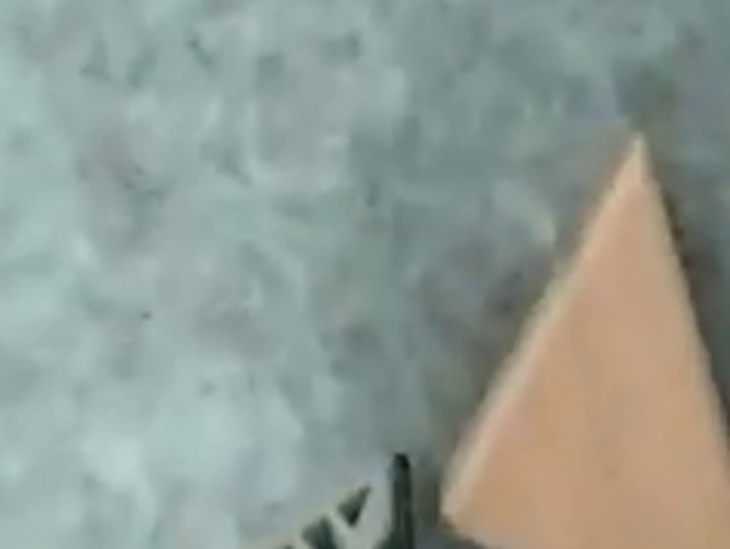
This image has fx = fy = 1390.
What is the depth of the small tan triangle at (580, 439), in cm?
11.3
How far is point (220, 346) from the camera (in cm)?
11.6
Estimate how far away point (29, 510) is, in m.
0.118
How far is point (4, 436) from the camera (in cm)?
11.7
